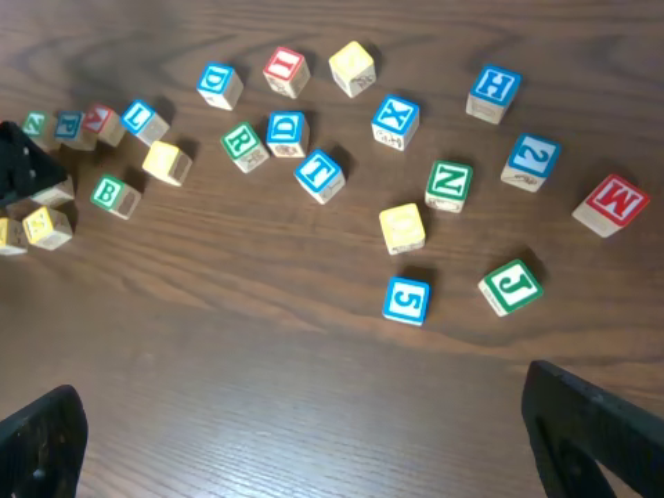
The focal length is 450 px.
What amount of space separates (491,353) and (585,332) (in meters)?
0.068

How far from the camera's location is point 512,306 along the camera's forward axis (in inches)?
13.18

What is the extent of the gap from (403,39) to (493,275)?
242 millimetres

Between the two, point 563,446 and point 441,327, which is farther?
point 441,327

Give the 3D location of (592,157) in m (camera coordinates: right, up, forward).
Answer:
(0.208, 0.074, 0.380)

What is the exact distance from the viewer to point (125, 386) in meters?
0.398

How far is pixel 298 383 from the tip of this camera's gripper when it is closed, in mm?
291

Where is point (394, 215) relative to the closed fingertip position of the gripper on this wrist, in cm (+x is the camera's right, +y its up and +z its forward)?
(5.8, 6.1, 26.7)

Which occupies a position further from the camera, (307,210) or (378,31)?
(378,31)

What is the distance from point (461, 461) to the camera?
1.124 ft

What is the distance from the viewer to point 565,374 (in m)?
0.088

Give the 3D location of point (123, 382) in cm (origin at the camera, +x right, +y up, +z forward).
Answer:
(-19.3, -12.4, 40.0)

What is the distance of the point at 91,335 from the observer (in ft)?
1.362

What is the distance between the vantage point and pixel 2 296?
17.44 inches

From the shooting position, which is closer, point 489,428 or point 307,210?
point 489,428

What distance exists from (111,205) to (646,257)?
17.70 inches

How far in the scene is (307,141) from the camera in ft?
1.362

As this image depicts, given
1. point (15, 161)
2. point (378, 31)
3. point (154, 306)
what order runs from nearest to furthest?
point (15, 161) < point (154, 306) < point (378, 31)

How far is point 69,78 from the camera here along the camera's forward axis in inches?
19.48

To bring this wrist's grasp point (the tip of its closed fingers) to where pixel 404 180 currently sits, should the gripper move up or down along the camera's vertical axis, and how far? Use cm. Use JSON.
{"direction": "up", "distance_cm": 9.4}

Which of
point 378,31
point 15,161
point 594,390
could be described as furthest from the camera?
point 378,31

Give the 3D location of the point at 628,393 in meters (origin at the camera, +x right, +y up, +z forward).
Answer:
(0.208, -0.102, 0.337)

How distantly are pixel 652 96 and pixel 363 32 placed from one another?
0.818ft

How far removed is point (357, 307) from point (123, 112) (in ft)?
1.081

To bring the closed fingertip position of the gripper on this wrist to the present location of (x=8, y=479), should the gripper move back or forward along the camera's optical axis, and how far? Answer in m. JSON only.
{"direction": "back", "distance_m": 0.027}

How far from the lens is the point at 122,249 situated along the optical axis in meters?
0.431

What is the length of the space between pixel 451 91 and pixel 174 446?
0.397 meters
